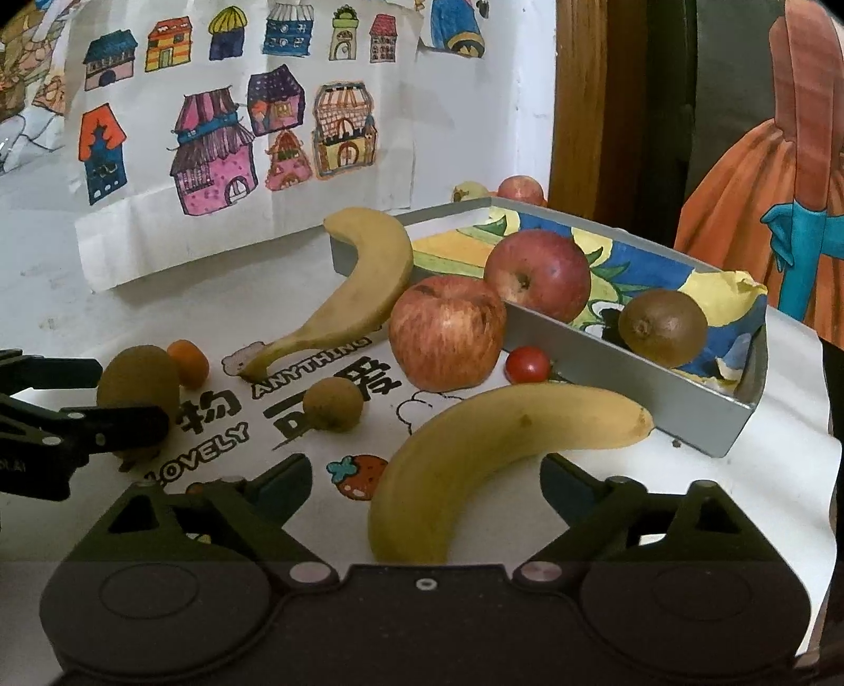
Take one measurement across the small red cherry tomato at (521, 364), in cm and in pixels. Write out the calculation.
Actual span ~ 2.6 cm
Edges: (505, 366), (550, 362)
Span in the image = sqrt((550 - 505)**2 + (366 - 362)**2) = 45 px
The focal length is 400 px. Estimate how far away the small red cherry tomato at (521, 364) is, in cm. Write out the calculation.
Depth = focal length * actual span / span in the image = 400 * 2.6 / 45 = 23.1 cm
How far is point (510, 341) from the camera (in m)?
0.230
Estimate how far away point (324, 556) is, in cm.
13.7
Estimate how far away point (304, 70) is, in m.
0.282
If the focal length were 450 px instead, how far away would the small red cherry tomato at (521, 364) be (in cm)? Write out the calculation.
Depth = focal length * actual span / span in the image = 450 * 2.6 / 45 = 26.0 cm
